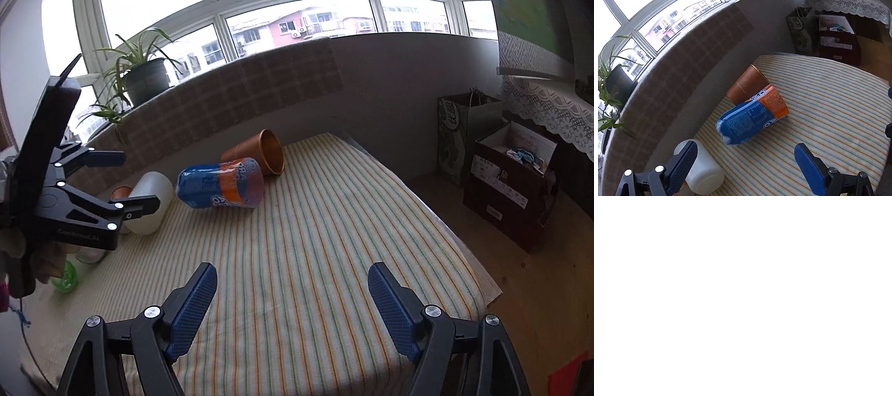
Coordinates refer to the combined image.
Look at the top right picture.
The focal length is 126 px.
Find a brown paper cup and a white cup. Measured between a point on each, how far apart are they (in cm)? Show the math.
Brown paper cup: pixel (748, 84), depth ≈ 24.7 cm
White cup: pixel (703, 173), depth ≈ 16.7 cm
Difference across the image ≈ 16.3 cm
Depth difference = 24.7 - 16.7 = 8.0 cm
Straight-line distance = √(difference across the image² + depth difference²) = √(16.3² + 8.0²) = 18.2 cm
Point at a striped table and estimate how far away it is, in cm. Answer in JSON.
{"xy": [825, 110], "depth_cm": 19.4}
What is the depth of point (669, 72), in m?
0.253
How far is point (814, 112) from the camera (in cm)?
20.2
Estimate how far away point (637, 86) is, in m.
0.213
